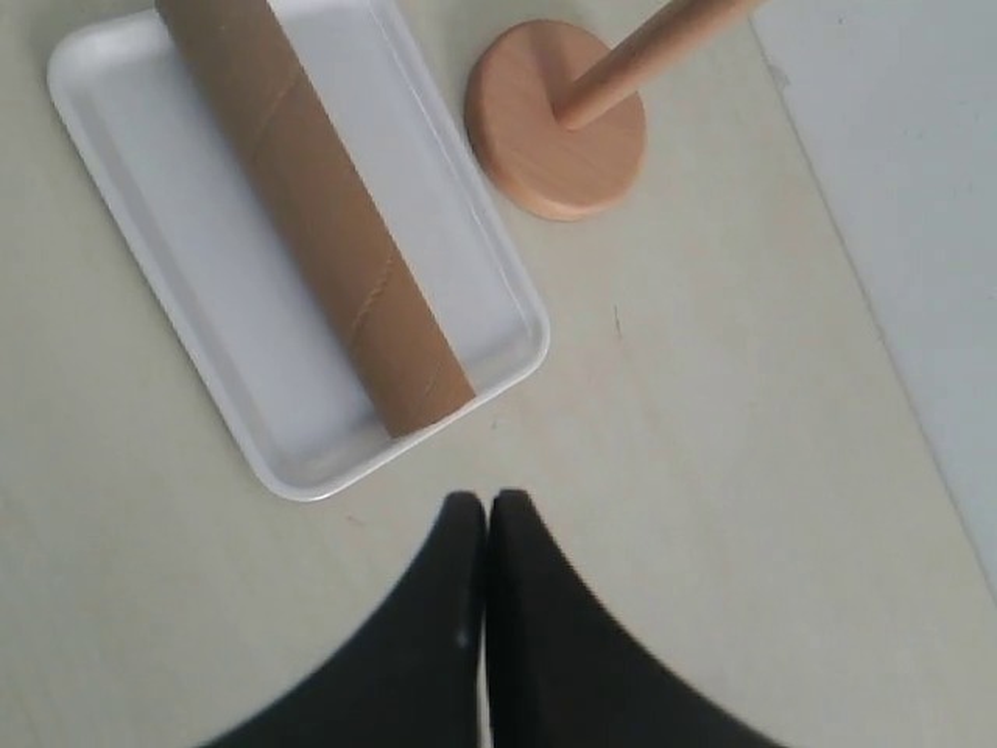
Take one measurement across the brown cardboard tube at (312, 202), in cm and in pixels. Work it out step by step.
True span ≈ 4.7 cm
Edge pixels: (275, 223), (360, 177)
Span in pixels = √((360 − 275)² + (223 − 177)²) = 97 px
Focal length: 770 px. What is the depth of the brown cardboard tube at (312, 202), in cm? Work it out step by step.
Distance from the camera = focal length × true span ÷ span in pixels = 770 × 4.7 ÷ 97 = 37.3 cm
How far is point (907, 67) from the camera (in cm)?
52.9
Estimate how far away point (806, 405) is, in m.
0.583
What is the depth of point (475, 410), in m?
0.456
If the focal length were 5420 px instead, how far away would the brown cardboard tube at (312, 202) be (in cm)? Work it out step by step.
Distance from the camera = focal length × true span ÷ span in pixels = 5420 × 4.7 ÷ 97 = 262.6 cm
